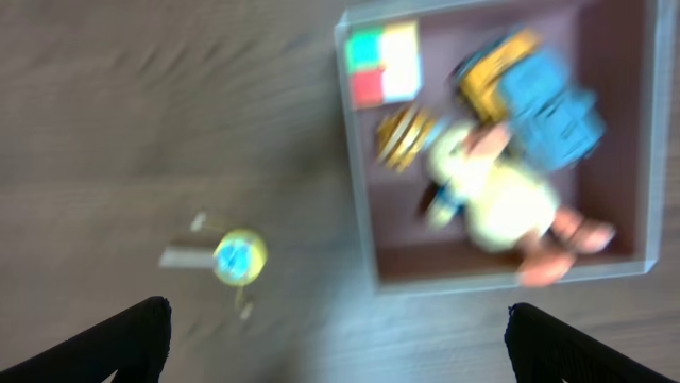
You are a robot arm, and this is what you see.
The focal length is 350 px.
Question: fingertips—the container near (610, 35) distance?
[A] 43.0 centimetres [B] 11.5 centimetres [C] 17.9 centimetres [D] 27.7 centimetres
Answer: [D] 27.7 centimetres

